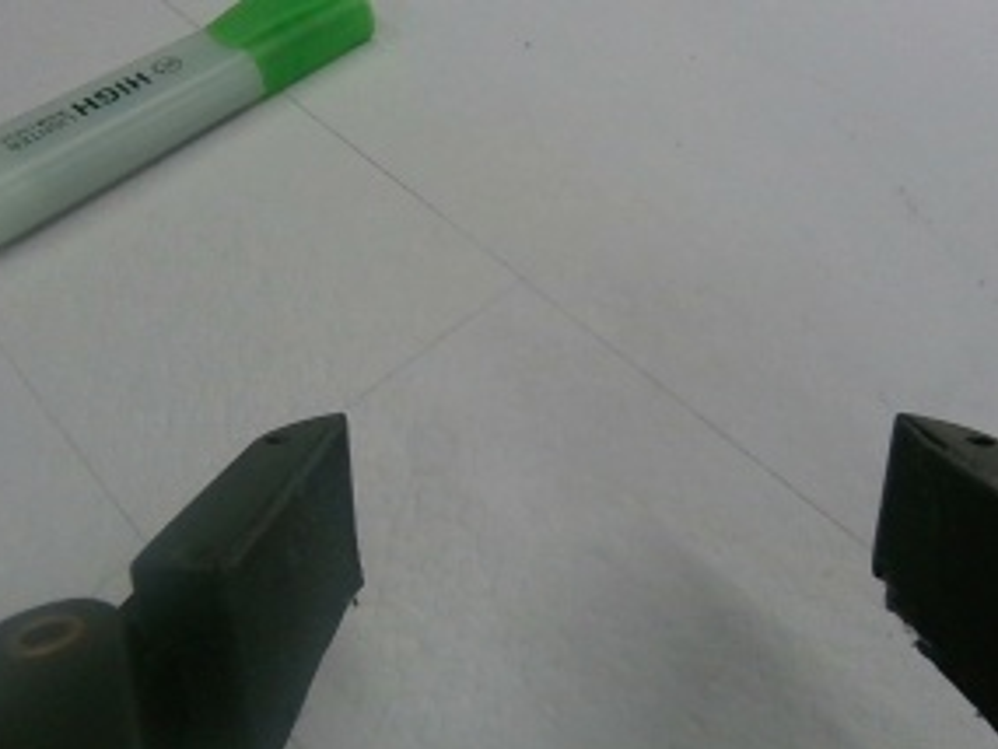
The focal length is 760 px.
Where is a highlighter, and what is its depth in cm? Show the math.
Pixel: (138, 117)
Opposite edges: (123, 67), (165, 152)
Size in the image = √((165 - 123)² + (152 - 67)²) = 95 px
Real size ≈ 2.3 cm
Depth = focal length · real size / size in the image = 760 · 2.3 / 95 = 18.4 cm
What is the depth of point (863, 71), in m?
0.215
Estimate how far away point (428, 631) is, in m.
0.131
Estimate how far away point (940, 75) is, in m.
0.215
